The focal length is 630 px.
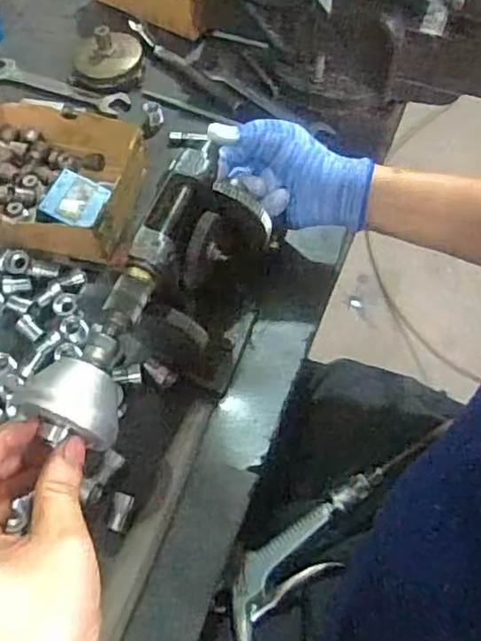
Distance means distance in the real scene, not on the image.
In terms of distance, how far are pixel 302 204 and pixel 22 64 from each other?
1.320 feet

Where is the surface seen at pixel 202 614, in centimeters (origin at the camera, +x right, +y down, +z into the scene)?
(-2.6, 18.8, 43.3)

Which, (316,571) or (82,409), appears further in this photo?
(316,571)

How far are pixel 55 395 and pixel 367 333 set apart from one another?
94.9cm

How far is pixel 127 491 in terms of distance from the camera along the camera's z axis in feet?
1.481

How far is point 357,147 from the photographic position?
63.7cm

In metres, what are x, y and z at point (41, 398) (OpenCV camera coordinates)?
(-0.094, 0.036, 0.298)

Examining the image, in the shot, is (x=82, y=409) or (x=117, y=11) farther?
(x=117, y=11)

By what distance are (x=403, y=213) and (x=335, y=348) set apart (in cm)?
68.8

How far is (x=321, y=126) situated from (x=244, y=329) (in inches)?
9.72

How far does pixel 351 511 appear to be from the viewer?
56.7 centimetres

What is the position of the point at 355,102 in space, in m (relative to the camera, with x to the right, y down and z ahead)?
(0.119, -0.228, 0.643)

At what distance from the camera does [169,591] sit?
1.421ft

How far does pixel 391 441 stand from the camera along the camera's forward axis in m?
0.599

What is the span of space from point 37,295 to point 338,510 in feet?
1.034

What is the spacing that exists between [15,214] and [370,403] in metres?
0.375

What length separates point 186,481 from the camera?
18.16 inches

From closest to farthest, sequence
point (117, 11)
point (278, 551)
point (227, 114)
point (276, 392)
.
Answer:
point (276, 392) → point (278, 551) → point (227, 114) → point (117, 11)

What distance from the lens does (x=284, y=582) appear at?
0.554 metres

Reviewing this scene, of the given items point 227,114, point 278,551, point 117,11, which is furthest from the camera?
point 117,11

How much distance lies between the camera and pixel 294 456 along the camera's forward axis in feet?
1.983

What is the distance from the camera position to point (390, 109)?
0.649 meters
